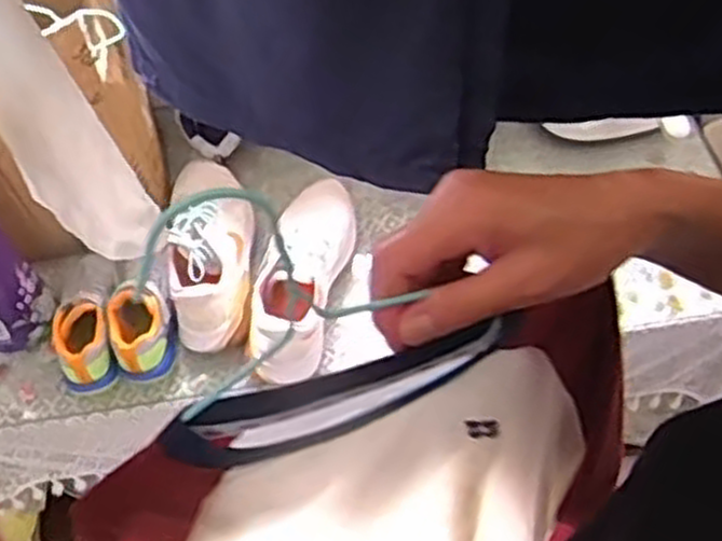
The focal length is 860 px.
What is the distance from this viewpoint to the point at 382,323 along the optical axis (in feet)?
1.253

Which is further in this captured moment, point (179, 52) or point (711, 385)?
point (711, 385)

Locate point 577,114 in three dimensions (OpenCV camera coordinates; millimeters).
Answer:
(159, -114, 641)

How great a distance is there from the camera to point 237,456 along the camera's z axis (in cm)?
41.2

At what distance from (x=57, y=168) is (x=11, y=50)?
3.11 inches

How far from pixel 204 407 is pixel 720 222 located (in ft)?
0.829

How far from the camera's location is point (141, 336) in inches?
42.32

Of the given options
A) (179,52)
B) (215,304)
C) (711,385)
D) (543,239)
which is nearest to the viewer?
(543,239)

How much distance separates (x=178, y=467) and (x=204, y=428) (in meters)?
0.023

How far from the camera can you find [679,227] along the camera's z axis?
400 mm

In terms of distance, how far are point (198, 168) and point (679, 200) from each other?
921 mm

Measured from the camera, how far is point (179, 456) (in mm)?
395

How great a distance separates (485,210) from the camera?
0.367 metres

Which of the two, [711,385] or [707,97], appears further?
[711,385]

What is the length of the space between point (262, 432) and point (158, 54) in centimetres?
31.4

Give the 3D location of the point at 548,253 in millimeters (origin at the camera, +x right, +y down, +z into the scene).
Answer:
(80, -7, 373)

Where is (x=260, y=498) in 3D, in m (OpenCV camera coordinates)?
(-0.060, 0.136, 0.512)

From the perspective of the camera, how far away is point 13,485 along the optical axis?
1.242 metres

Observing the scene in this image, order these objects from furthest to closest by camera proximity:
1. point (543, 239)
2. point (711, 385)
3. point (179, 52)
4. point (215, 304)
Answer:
1. point (711, 385)
2. point (215, 304)
3. point (179, 52)
4. point (543, 239)

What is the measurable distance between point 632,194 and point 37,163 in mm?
305

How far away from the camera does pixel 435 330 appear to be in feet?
1.246

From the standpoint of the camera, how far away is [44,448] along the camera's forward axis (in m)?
1.160

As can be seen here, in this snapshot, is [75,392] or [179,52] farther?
[75,392]
